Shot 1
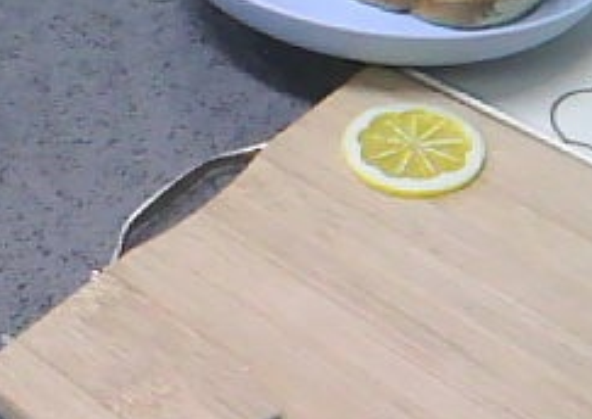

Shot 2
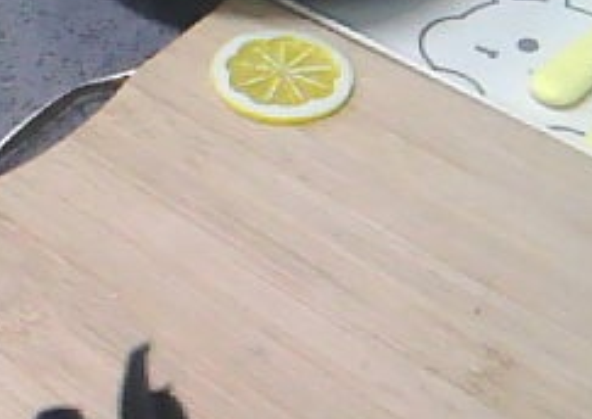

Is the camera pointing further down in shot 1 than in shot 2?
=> No.
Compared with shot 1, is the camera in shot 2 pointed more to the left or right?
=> Right.
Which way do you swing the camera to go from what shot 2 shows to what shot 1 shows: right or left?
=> Left.
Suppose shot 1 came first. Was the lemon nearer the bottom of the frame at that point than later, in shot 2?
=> Yes.
